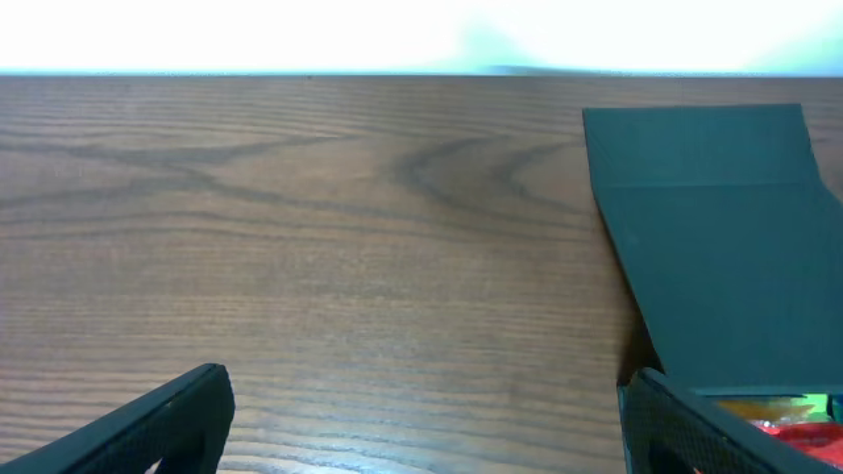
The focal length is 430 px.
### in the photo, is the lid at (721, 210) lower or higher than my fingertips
higher

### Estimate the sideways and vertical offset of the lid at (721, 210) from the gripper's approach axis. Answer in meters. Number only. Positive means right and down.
[0.246, 0.062]

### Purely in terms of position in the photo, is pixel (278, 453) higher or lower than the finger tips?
lower

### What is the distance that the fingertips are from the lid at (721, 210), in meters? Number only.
0.362

